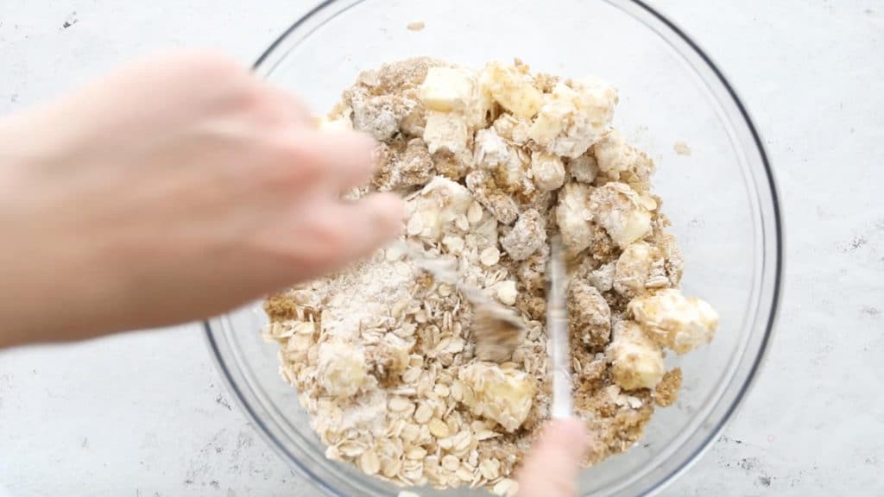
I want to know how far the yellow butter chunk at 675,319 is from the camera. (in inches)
About 14.7in
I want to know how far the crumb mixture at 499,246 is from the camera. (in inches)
About 15.5in
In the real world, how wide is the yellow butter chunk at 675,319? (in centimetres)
About 1.8cm
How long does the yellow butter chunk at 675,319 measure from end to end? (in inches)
About 1.1in
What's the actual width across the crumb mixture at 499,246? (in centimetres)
About 14.6cm
